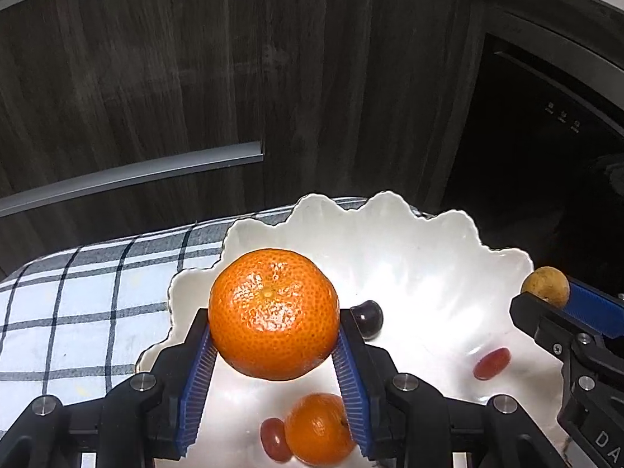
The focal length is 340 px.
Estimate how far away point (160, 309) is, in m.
0.273
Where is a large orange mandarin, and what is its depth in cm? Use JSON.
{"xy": [272, 303], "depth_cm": 9.9}
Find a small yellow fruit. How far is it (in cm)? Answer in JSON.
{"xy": [546, 283], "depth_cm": 12.4}
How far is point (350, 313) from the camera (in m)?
0.114
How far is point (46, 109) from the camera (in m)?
0.411
